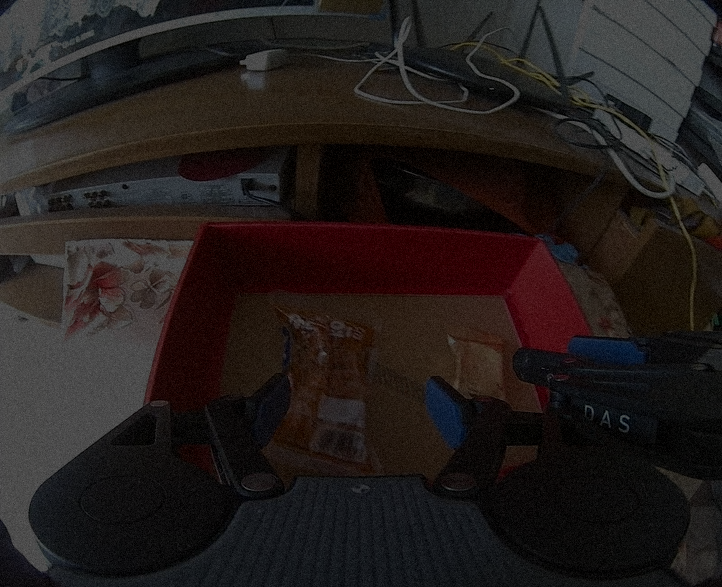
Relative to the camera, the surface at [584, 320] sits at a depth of 0.206 m.
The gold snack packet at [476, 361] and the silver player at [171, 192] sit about 0.319 m from each other.
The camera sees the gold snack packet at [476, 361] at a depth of 0.244 m.
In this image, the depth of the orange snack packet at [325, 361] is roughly 0.211 m.
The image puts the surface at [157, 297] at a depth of 0.263 m.
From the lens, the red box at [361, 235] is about 0.246 m away.
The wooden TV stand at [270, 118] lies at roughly 0.222 m from the camera.
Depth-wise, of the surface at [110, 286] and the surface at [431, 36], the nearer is the surface at [110, 286].
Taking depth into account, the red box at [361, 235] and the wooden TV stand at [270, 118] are 0.116 m apart.
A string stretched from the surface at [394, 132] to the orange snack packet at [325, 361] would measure 0.175 m.
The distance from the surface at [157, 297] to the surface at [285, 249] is 0.130 m.
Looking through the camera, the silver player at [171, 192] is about 0.285 m away.
